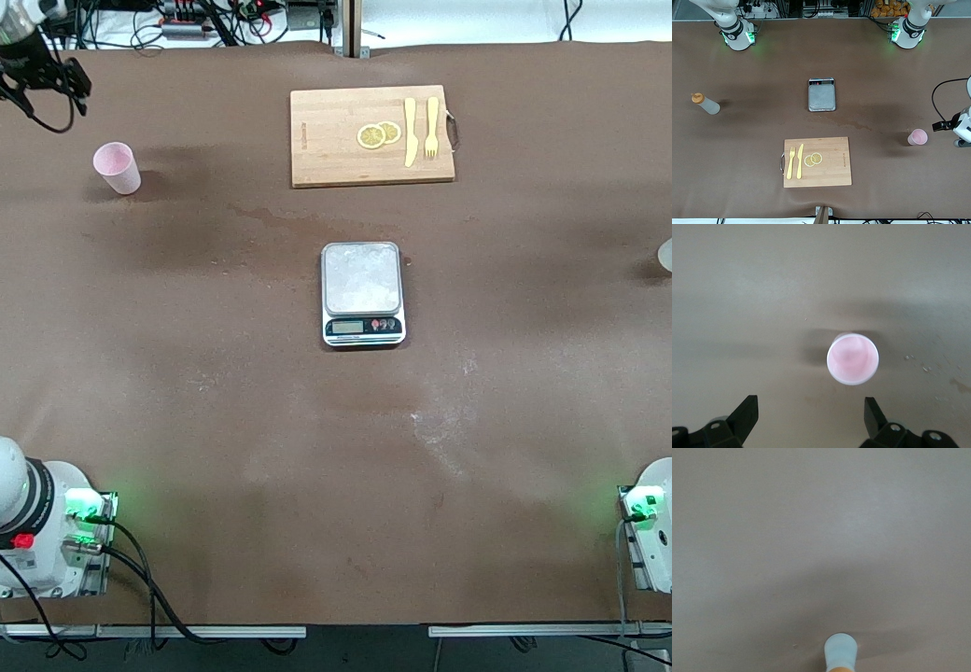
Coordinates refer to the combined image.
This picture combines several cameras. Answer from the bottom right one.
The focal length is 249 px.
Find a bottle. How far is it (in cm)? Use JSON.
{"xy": [840, 668], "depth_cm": 39.4}
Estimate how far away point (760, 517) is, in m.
0.481
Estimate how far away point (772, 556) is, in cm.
49.6
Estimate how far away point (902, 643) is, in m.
0.544
